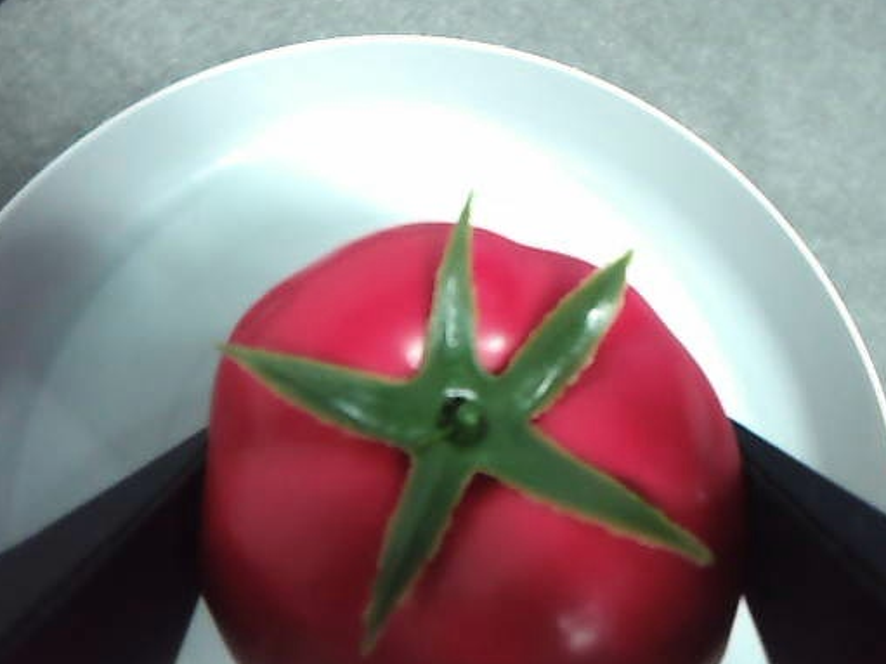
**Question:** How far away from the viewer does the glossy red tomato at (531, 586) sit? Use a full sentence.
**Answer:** In this image, the depth of the glossy red tomato at (531, 586) is roughly 3.4 inches.

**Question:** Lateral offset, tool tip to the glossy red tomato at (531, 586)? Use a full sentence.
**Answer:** To be in line with the glossy red tomato at (531, 586), the fingertips should slide 0.2 inches to the right.

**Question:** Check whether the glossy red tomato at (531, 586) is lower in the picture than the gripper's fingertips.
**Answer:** Yes.

